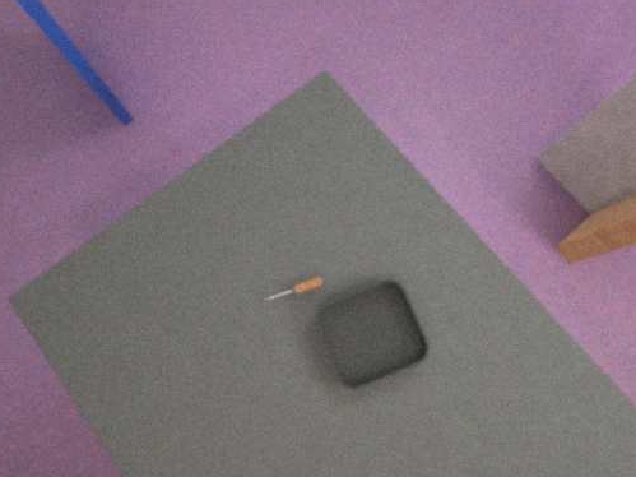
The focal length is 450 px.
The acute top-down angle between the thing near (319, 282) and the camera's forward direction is 68 degrees.
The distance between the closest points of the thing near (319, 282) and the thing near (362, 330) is 44 mm.
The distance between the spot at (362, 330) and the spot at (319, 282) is 151 mm.
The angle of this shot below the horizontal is 77 degrees.
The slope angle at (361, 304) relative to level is 0 degrees.
